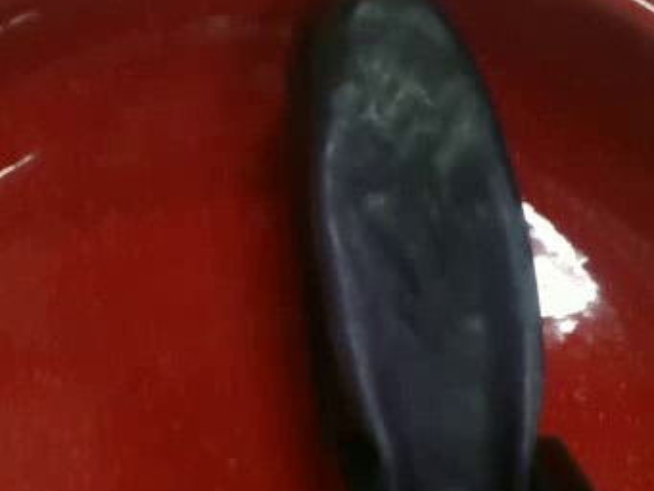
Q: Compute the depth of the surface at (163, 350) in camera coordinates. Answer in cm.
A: About 24.8 centimeters.
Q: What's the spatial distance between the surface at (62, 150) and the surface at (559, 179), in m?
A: About 0.110 meters.
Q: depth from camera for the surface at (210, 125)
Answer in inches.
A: About 10.2 inches.
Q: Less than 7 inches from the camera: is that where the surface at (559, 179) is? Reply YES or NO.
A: NO.
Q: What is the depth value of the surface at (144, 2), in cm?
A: About 24.4 centimeters.
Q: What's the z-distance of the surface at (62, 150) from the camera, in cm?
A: About 25.7 centimeters.
